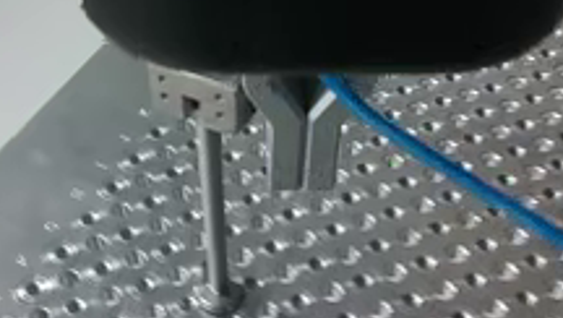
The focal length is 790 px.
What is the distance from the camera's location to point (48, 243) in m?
0.338

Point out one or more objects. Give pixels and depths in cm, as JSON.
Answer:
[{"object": "post", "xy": [209, 222], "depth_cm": 28.6}, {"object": "clip", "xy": [194, 95], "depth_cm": 23.3}]

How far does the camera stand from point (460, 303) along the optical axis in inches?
12.72

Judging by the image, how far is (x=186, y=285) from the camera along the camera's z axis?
32.5 cm

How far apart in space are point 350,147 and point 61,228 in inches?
5.52

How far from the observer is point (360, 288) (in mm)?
331

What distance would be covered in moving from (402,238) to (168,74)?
0.156 m

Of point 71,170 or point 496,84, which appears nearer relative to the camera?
point 71,170

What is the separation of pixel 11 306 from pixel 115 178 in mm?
77

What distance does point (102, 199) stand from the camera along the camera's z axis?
0.355 m

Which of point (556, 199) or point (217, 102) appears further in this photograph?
point (556, 199)

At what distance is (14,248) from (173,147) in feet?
0.288

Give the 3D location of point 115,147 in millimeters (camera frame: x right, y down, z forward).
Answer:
(-80, -6, 378)

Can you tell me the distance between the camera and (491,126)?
39.4 cm

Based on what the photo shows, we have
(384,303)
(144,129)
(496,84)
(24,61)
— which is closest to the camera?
(384,303)

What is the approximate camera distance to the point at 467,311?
32.1 centimetres

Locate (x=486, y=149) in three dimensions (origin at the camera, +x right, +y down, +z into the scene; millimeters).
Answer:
(97, -5, 382)

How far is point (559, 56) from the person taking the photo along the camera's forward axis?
432mm
